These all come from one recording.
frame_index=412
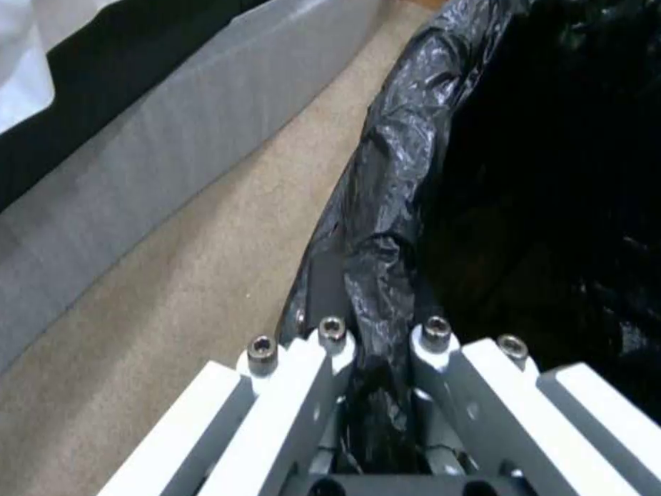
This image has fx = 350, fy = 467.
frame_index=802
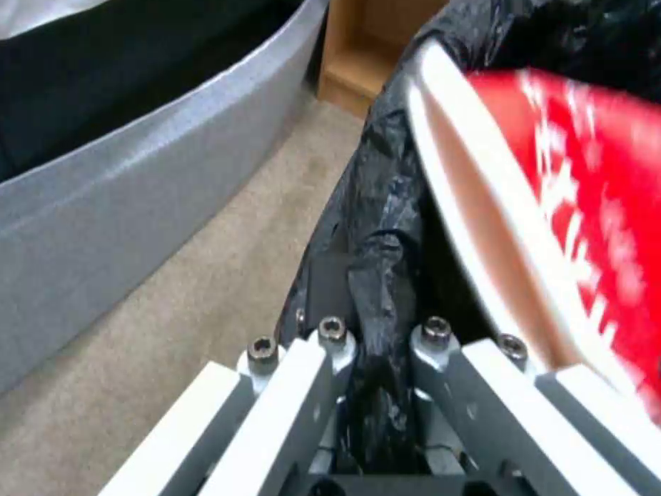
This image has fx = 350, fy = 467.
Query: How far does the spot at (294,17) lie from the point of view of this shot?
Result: 72.5 cm
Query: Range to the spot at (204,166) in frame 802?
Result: 53.9 cm
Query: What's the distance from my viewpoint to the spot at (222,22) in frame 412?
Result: 50.2 cm
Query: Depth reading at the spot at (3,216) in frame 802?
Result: 33.3 cm
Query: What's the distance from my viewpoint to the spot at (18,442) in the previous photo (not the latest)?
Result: 39.3 cm
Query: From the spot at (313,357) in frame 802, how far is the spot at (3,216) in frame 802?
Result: 40.0 cm
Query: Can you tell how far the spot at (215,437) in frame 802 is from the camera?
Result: 7.4 cm
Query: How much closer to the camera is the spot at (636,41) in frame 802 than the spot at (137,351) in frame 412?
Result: 30.7 cm
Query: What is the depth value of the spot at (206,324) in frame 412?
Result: 48.8 cm
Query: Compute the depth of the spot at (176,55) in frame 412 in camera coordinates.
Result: 44.2 cm
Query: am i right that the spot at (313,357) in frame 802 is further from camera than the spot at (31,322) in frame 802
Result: no
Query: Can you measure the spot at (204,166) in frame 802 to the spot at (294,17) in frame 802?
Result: 34.8 cm
